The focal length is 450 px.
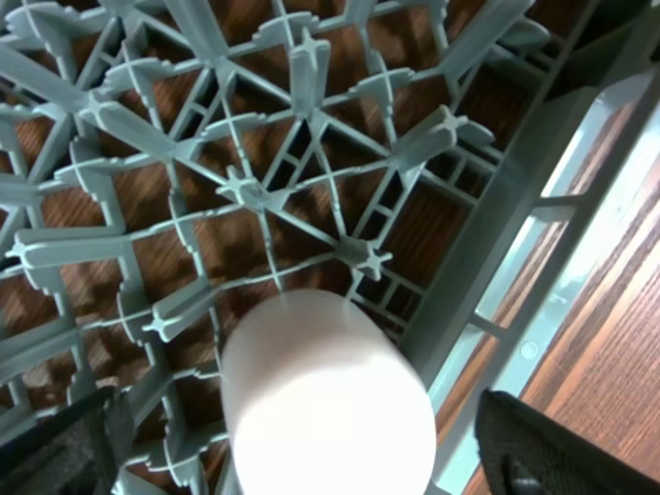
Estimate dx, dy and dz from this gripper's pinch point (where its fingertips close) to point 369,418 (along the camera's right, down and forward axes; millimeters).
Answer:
(17, 14, 33)

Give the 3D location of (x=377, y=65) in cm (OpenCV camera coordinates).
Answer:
(2.2, -8.6, 21.2)

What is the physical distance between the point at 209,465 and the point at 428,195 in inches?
7.42

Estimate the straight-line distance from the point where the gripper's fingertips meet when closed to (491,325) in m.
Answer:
0.098

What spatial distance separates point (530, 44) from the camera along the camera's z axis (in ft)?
0.734

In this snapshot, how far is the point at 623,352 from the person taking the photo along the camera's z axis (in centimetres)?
26.0

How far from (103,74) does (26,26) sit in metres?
0.038

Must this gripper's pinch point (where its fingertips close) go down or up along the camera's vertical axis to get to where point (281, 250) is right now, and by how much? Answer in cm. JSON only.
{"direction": "up", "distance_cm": 3.3}

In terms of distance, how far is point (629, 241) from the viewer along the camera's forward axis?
25.6cm

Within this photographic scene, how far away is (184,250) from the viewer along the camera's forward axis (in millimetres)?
235

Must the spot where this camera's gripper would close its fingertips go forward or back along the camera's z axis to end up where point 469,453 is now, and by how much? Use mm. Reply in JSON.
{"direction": "forward", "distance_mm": 53}

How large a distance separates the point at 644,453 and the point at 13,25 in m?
0.403

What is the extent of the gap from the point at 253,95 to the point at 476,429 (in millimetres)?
190

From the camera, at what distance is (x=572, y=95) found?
195mm

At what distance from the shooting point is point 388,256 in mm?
216

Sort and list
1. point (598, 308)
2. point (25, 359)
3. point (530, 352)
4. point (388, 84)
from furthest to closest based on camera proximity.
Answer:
point (598, 308) > point (388, 84) > point (25, 359) > point (530, 352)

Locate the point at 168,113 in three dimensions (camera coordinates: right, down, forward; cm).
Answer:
(-8.5, -7.0, 22.8)

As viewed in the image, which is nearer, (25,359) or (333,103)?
(25,359)

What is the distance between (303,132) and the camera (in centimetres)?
22.7

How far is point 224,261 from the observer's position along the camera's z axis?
0.779 feet

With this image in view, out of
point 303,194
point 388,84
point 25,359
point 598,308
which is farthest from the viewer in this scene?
point 598,308

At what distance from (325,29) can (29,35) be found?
5.68 inches

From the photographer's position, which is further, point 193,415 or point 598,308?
point 598,308

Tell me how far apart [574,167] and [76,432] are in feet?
0.622

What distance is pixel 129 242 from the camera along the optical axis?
229 mm

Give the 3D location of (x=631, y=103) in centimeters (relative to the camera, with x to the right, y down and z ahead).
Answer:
(11.6, -5.5, 17.7)

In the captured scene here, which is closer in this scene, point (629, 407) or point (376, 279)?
point (376, 279)
